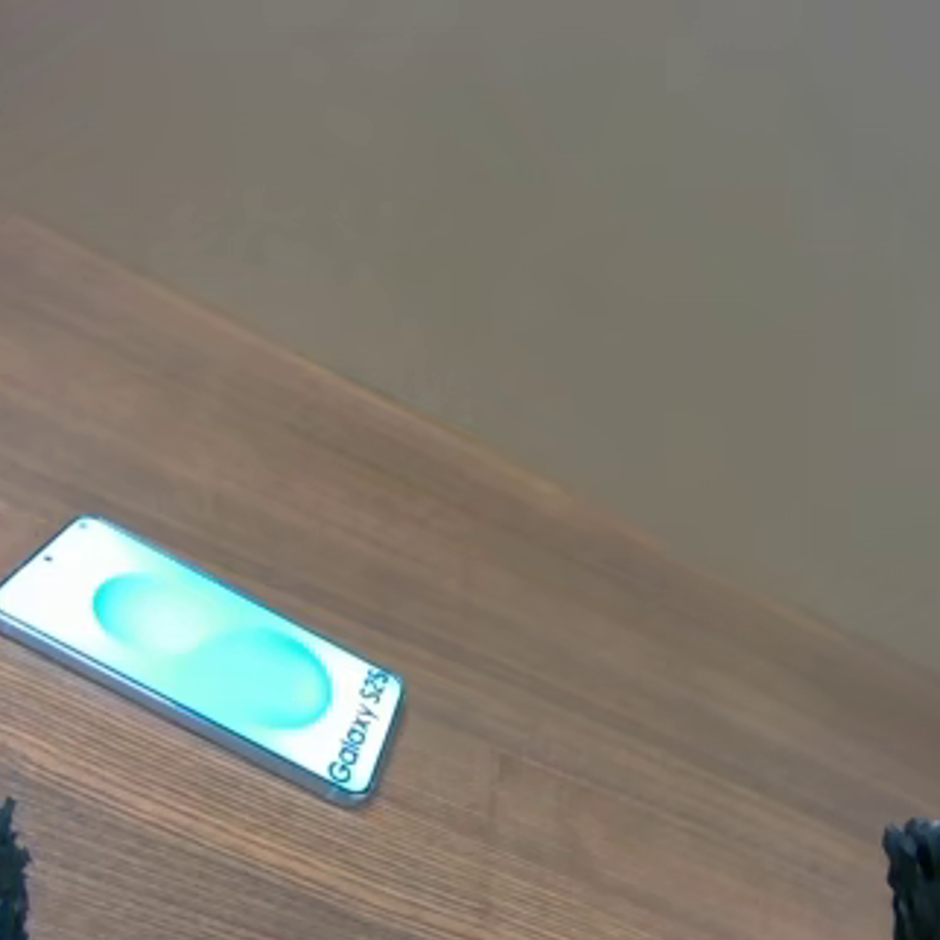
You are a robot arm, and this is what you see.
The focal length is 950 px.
How far into the scene is the phone seen at (106, 602), counting from the camera?
[1] 70.4cm
[2] 34.2cm

2

How far must I translate sideways so my jaws align with the phone seen at (106, 602)?
[1] 13.5cm to the left
[2] 13.5cm to the right

1

